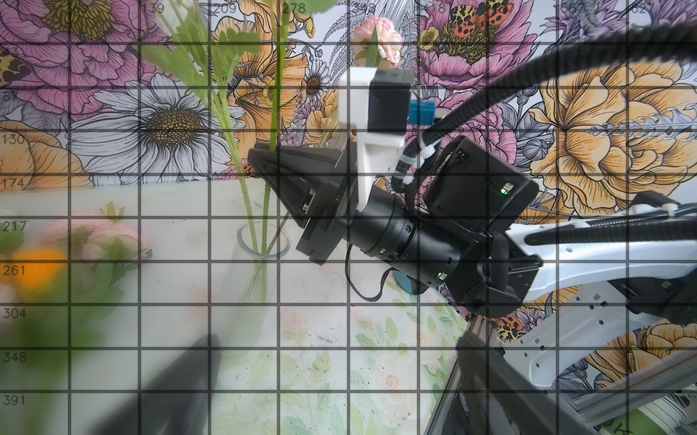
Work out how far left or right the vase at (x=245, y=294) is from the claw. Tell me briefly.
4.7 inches left, more or less.

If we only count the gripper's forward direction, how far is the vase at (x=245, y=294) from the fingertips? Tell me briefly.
7.0 inches.

